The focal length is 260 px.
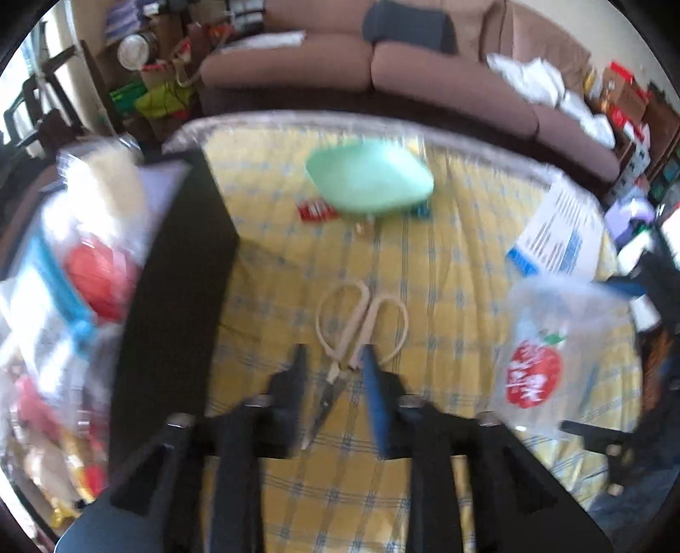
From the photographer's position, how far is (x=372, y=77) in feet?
2.10

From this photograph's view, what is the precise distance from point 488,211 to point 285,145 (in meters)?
0.28

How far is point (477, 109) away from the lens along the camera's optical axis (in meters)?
0.64

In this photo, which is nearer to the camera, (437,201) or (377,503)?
(377,503)

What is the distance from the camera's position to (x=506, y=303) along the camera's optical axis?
227 mm

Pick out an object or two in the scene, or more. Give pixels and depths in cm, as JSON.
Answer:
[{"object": "yellow checked desk", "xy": [446, 272], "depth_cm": 23.8}]

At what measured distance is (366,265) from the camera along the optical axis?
0.778ft

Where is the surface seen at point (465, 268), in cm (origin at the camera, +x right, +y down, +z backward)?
(13.2, -1.4, -24.1)

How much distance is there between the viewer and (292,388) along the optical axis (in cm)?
8.8

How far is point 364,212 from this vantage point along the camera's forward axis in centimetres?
23.8

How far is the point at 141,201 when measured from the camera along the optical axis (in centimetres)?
12.7

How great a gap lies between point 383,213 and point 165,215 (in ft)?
0.62

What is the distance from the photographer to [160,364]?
0.370 feet

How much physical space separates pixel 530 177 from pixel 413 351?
39.0 centimetres

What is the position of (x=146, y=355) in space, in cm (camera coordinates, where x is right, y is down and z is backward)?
(-9.2, 3.6, -10.1)

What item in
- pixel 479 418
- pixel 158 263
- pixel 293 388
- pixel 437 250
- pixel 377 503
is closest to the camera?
pixel 479 418

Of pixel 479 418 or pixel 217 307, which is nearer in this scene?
pixel 479 418

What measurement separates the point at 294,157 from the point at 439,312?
0.826ft
